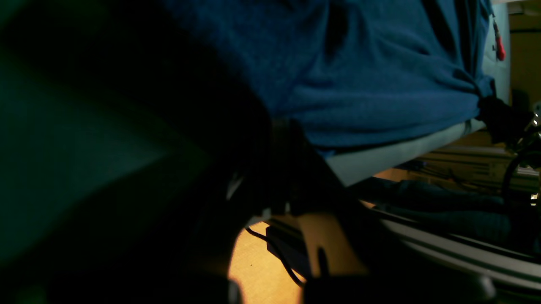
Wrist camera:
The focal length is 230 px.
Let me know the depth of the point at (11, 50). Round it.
About 3 inches
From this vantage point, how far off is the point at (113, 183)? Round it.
About 3 inches
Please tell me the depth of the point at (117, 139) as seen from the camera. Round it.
About 3 inches
